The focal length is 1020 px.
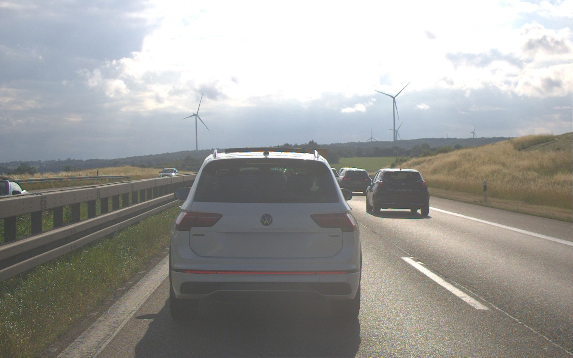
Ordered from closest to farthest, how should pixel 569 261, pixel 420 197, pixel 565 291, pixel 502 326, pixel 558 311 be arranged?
pixel 502 326 < pixel 558 311 < pixel 565 291 < pixel 569 261 < pixel 420 197

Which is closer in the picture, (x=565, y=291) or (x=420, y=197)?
(x=565, y=291)

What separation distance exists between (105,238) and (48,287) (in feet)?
15.4

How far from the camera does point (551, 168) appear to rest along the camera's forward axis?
7482 centimetres

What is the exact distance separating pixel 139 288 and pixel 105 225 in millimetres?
2139

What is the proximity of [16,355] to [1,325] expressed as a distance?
0.35 m

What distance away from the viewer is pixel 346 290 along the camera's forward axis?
8895mm

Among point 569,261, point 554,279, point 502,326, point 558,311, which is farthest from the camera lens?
point 569,261

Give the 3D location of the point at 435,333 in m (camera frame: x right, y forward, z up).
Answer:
(1.37, 9.28, -1.43)

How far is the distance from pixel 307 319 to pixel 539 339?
2.07 metres

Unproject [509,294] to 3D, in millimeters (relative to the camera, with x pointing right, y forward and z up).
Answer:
(2713, 12339, -1434)

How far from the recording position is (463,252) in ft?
59.4

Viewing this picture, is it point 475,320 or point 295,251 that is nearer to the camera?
point 295,251

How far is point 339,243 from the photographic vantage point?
29.3 ft

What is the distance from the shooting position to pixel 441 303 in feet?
37.2

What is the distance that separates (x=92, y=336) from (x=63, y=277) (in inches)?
62.6

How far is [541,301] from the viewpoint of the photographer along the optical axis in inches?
458

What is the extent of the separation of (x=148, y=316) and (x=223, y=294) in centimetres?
159

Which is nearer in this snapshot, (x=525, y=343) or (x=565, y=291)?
(x=525, y=343)

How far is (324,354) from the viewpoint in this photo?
337 inches

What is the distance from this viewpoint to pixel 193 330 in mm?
9397

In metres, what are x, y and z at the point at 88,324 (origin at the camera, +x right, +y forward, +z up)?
(-1.89, 9.86, -1.42)

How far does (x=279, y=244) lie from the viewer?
29.2 feet
